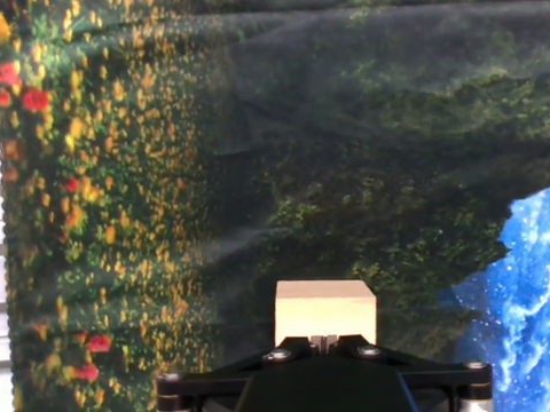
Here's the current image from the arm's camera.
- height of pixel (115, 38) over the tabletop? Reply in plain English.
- It's 0.0 cm up.
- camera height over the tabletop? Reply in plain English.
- The camera is at 35.9 cm.
